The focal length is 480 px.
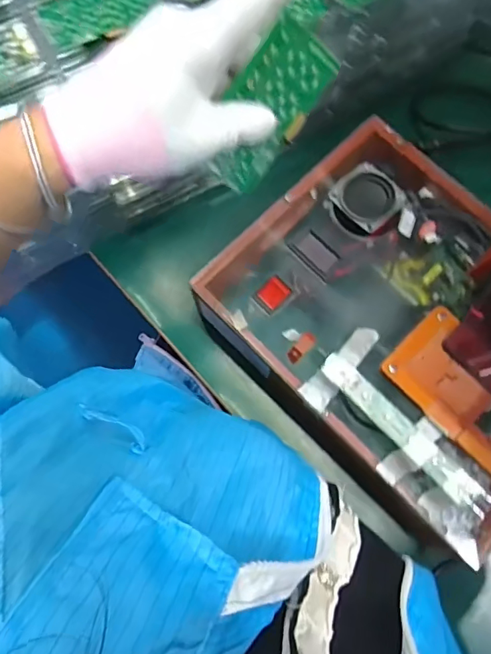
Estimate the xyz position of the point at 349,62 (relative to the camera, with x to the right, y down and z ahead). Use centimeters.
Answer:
(9.5, -24.3, 43.7)

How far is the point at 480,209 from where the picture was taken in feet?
1.310

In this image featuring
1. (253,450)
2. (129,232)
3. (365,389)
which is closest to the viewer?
(253,450)

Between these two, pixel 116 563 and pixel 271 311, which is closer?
pixel 116 563

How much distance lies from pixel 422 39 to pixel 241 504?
0.460 metres

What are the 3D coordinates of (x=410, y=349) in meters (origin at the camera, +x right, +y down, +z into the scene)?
(0.130, 0.018, 0.375)

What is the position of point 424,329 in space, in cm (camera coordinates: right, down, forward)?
(14.1, 0.2, 37.4)

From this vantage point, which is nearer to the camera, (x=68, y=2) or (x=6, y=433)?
(x=6, y=433)

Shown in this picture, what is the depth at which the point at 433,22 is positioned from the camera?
447 millimetres

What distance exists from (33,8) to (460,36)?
0.401m

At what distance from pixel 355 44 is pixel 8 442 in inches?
16.26

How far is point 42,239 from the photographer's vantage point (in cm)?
45.0

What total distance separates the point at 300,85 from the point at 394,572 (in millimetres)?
295

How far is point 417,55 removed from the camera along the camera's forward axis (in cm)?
47.6

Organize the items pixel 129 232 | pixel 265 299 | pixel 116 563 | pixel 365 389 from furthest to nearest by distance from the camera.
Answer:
pixel 129 232 → pixel 265 299 → pixel 365 389 → pixel 116 563

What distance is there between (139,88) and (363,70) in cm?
30.6

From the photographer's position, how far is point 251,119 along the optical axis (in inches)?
10.55

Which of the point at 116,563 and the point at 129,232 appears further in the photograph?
the point at 129,232

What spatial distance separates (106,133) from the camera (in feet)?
0.784

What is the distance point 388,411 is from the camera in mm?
346

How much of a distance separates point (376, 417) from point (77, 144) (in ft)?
0.861

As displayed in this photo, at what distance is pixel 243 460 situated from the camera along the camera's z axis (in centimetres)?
28.3

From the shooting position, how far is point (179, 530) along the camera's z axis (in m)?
0.194
